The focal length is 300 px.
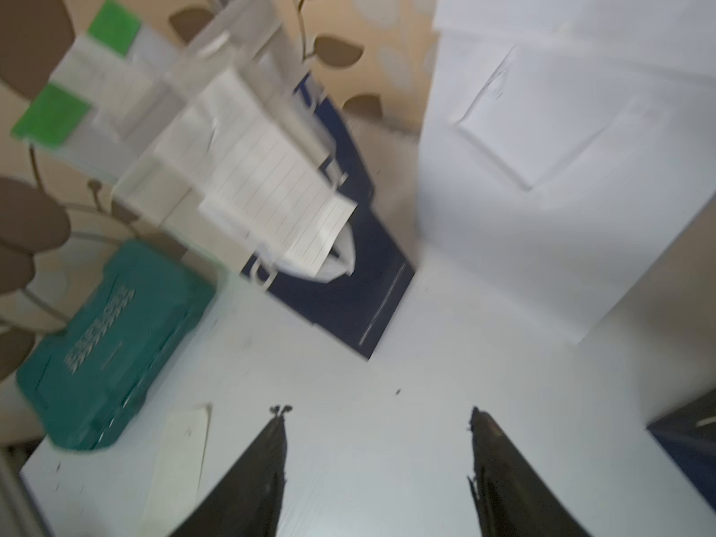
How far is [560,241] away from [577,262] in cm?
2.2

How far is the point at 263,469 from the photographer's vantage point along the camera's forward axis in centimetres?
8.1

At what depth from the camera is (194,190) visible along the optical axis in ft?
0.68

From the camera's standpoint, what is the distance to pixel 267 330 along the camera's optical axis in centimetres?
42.5

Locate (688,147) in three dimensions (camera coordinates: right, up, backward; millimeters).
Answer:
(200, 68, -169)

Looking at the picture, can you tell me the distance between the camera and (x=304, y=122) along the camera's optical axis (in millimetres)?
235

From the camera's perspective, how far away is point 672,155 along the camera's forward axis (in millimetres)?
176

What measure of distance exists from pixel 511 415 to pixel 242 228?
0.30m

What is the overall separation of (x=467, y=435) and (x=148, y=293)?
45.8 centimetres

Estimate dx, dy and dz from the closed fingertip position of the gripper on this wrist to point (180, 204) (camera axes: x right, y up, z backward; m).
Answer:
(-0.121, 0.088, -0.105)

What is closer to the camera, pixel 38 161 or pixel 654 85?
pixel 654 85

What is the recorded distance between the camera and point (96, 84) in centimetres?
31.8

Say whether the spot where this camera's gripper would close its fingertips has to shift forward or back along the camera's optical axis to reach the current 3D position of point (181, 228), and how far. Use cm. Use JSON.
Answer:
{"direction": "forward", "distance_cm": 10.6}

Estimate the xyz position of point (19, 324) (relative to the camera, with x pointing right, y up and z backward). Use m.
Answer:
(-0.485, -0.075, -0.460)

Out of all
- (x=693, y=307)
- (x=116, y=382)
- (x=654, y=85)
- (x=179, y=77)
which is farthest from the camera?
(x=116, y=382)

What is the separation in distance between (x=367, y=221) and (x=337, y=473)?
0.25 meters

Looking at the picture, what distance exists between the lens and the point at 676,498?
0.788 feet

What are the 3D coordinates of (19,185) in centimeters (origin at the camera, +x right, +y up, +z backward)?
(-43.2, 9.9, -40.7)

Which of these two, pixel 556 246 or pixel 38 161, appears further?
pixel 38 161

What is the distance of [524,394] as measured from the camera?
30.2 cm

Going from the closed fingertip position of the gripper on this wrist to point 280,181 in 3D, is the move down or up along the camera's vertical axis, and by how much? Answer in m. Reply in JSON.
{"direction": "up", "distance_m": 0.111}

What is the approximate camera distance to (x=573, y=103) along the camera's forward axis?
0.20 m

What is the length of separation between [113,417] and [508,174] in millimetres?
540

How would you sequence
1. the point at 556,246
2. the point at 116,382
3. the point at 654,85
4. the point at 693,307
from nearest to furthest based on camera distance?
1. the point at 654,85
2. the point at 556,246
3. the point at 693,307
4. the point at 116,382

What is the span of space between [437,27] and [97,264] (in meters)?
0.58

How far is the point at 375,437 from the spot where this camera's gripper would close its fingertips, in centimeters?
26.4
